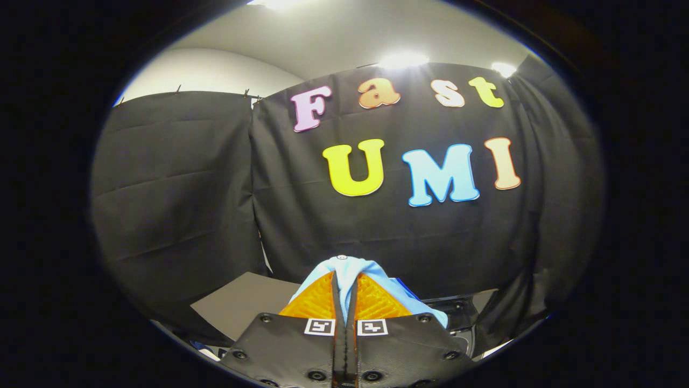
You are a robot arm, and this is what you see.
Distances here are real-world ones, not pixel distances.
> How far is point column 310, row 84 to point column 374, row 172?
Estimated: 31.1 inches.
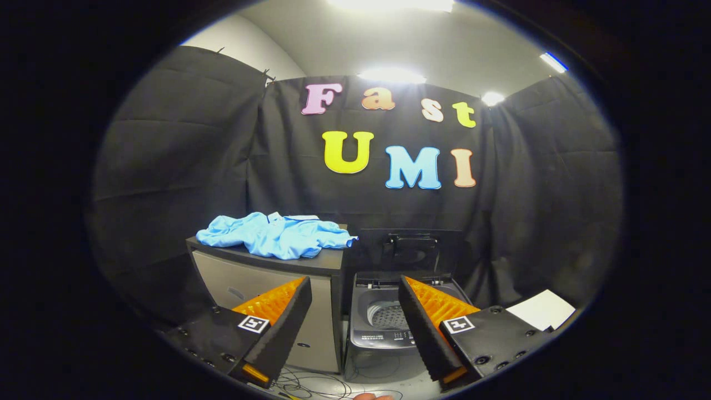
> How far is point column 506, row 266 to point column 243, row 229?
Estimated: 54.3 inches.
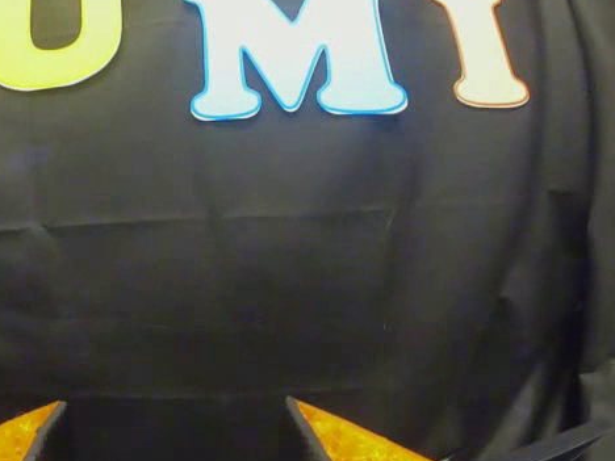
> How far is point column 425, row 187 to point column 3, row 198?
Estimated: 29.0 inches.
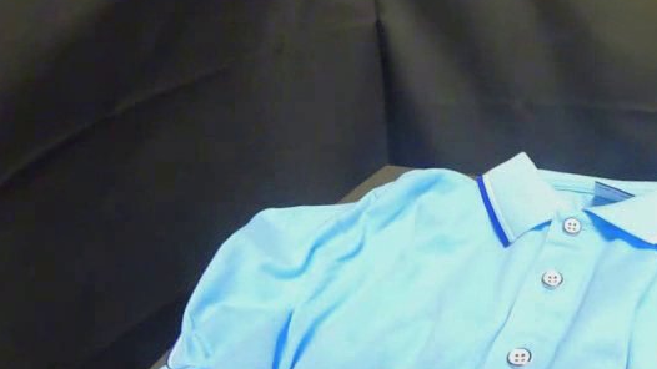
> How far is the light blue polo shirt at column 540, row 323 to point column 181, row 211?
Estimated: 26.2 inches.
